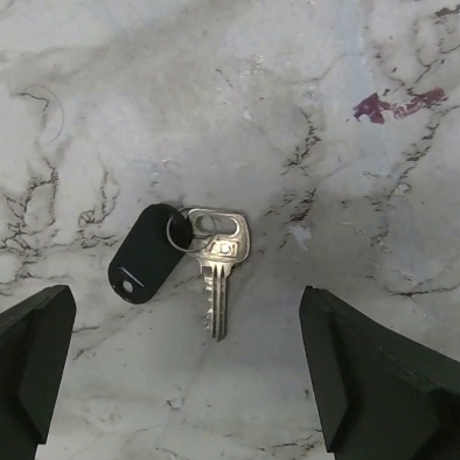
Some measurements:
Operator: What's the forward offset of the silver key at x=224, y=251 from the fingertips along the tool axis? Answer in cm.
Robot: The silver key at x=224, y=251: 2.3 cm.
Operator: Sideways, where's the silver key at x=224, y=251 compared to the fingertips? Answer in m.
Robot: From here, 0.013 m to the right.
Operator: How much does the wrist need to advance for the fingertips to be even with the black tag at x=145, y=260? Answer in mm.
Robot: It's 26 mm.
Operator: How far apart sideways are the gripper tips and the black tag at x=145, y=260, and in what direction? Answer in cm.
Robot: 1.7 cm to the left, approximately.
